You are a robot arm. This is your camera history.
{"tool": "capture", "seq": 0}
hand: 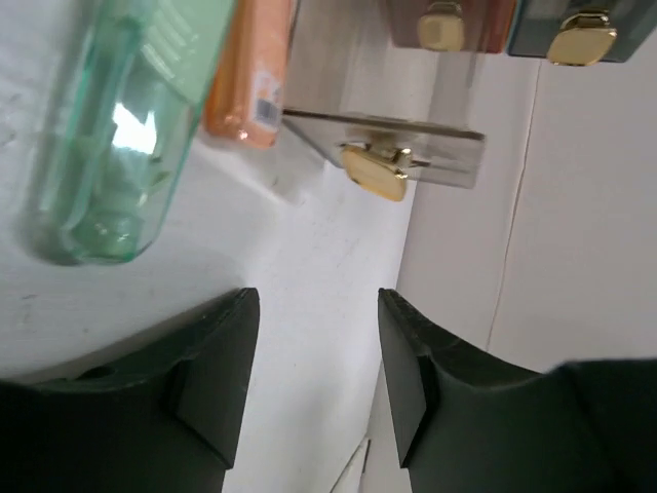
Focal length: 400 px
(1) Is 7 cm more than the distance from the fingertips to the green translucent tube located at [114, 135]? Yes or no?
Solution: no
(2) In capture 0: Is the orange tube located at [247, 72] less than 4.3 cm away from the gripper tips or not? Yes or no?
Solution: no
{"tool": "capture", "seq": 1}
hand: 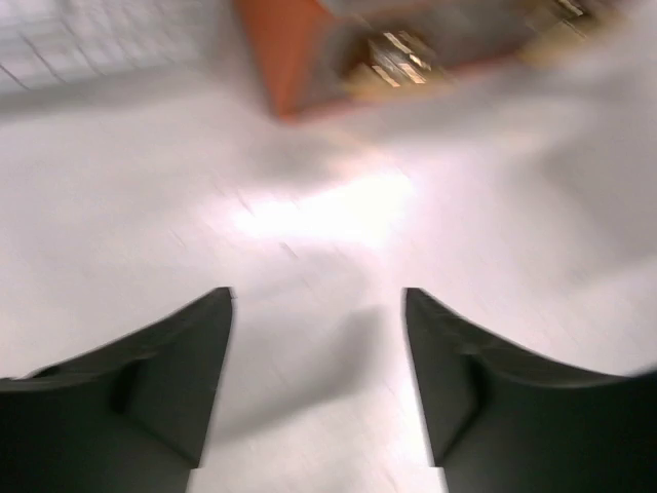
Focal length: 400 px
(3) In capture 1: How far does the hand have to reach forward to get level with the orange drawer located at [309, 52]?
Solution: 4.7 cm
